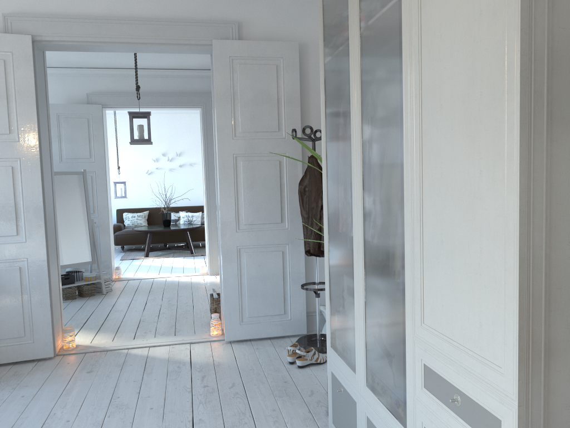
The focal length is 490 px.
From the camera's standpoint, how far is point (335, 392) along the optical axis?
234cm

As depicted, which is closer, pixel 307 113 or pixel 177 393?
pixel 177 393

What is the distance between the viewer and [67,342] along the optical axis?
3.82m

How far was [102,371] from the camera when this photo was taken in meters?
3.39

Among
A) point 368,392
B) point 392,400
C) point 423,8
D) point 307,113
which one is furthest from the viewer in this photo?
point 307,113

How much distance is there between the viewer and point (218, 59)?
3740 millimetres

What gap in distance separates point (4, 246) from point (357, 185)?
2.80 metres

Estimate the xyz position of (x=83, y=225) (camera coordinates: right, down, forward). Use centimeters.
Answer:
(-240, 3, 586)

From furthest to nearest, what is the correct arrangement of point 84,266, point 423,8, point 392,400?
point 84,266
point 392,400
point 423,8

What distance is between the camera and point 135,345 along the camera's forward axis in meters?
3.90

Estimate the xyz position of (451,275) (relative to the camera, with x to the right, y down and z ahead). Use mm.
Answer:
(425, 133, 1262)

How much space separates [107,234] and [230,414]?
4.47 m

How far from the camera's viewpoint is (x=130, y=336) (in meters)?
4.18

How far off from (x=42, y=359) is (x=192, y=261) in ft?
15.1

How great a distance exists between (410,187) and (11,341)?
3.30m

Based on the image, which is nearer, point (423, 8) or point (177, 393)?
point (423, 8)

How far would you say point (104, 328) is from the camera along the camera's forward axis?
446cm

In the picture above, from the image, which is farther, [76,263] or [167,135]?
[167,135]

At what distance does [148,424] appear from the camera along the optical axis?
2621mm

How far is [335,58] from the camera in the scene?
185 inches

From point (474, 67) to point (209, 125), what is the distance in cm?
591

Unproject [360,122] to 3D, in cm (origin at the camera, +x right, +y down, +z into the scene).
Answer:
(28, -37, 184)

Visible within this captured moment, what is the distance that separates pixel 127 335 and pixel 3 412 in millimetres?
1426
